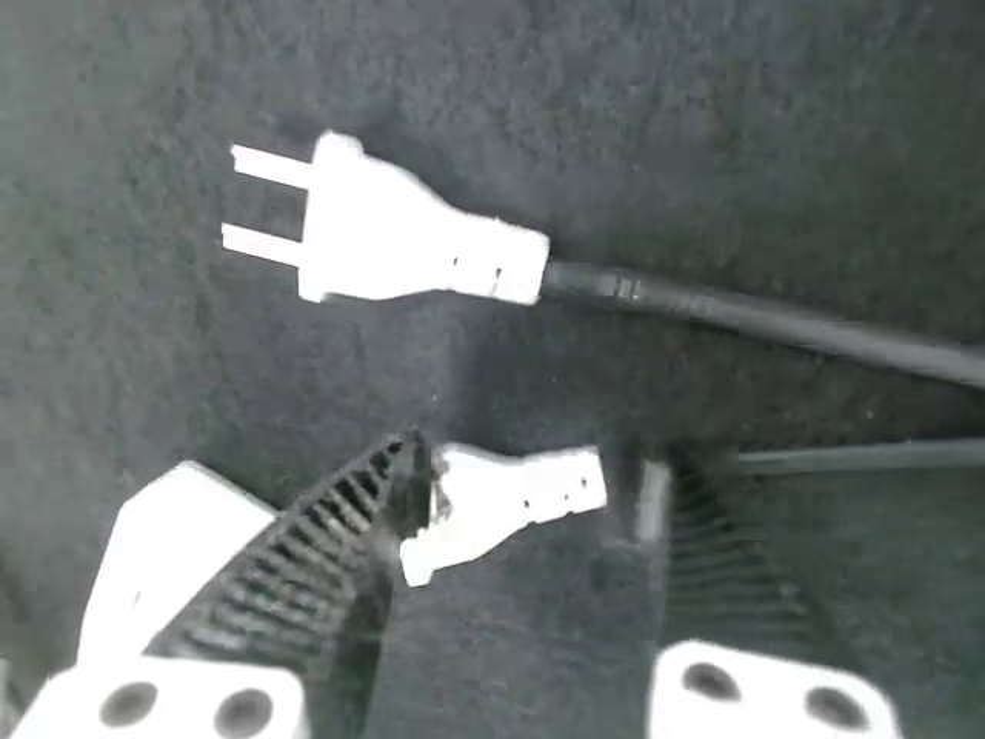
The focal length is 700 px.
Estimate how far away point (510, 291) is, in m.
0.12
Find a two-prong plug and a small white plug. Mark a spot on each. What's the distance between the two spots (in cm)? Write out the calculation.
Two-prong plug: pixel (385, 244), depth: about 12.3 cm
Small white plug: pixel (510, 498), depth: about 13.5 cm
Offset across the image: about 5.2 cm
Depth offset = 13.5 - 12.3 = 1.2 cm
Distance = sqrt(offset across the image^2 + depth offset^2) = sqrt(5.2^2 + 1.2^2) = 5.3 cm
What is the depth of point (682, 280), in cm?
11.8
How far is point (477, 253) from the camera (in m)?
0.12
